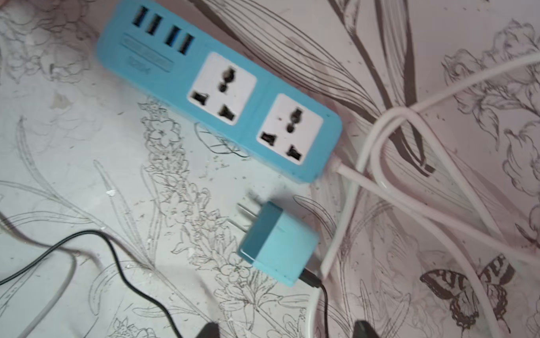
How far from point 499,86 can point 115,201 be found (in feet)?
1.039

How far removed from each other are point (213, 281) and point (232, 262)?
0.064 ft

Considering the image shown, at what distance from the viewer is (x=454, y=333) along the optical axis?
0.205 metres

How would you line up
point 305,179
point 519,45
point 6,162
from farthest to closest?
1. point 519,45
2. point 6,162
3. point 305,179

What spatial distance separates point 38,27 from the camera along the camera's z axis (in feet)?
0.668

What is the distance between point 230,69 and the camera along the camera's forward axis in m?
0.176

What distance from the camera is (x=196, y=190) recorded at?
0.202m

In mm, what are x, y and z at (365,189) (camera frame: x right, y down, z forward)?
(76, 16, 208)

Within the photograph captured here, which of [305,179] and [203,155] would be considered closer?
[305,179]

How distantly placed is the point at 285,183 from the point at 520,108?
0.685 feet

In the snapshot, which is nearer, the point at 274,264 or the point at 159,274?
the point at 274,264

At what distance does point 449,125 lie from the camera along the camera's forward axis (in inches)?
8.38

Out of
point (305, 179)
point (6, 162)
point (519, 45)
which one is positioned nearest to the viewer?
point (305, 179)

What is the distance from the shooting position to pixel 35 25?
20.4 cm

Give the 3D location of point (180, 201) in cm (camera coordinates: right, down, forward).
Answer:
(-6.6, 2.3, 20.1)

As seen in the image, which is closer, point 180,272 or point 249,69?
point 249,69

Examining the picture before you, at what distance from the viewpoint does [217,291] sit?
0.199m

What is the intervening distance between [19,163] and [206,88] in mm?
144

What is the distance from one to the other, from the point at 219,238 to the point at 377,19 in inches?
7.95

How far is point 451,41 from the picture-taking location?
216 millimetres

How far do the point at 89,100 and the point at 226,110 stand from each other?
105 mm

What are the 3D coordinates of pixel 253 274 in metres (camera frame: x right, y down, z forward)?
(-0.012, 0.075, 0.201)

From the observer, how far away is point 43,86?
0.661ft
